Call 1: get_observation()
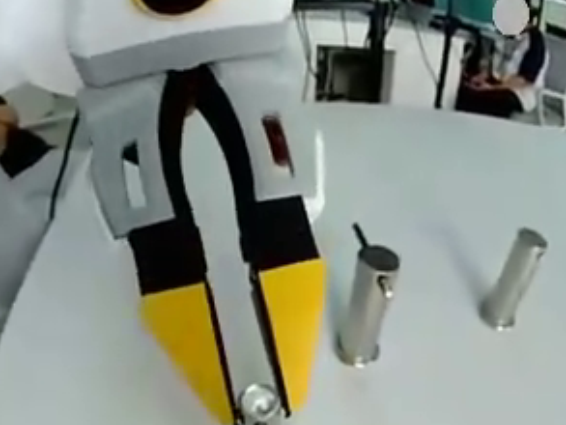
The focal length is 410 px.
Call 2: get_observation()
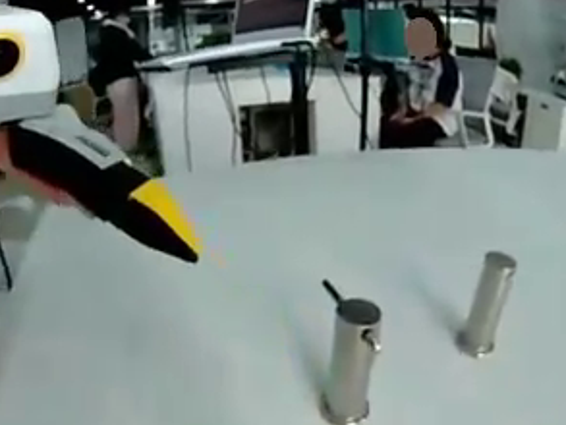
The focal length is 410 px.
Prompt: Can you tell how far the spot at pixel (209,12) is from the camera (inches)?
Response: The z-distance from the camera to the spot at pixel (209,12) is 183 inches.

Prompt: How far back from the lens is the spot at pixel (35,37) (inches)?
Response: From the lens, the spot at pixel (35,37) is about 7 inches away.

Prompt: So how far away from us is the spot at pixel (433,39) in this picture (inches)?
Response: The spot at pixel (433,39) has a depth from the camera of 72 inches.

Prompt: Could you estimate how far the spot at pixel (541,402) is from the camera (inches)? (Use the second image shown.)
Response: Seen from the camera, the spot at pixel (541,402) lies at a depth of 7 inches.

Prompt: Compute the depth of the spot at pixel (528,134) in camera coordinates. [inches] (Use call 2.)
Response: Judging by eye, the spot at pixel (528,134) is 118 inches from the camera.

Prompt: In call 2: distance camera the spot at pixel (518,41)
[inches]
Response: From where the picture was taken, the spot at pixel (518,41) is about 184 inches away.

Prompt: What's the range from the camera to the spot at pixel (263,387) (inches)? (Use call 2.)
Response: The range from the camera to the spot at pixel (263,387) is 8 inches.

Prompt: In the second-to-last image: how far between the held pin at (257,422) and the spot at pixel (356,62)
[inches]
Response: Between the held pin at (257,422) and the spot at pixel (356,62), the distance is 106 inches.

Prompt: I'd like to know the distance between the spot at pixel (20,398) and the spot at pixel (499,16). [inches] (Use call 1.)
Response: The Euclidean distance from the spot at pixel (20,398) to the spot at pixel (499,16) measures 81 inches.

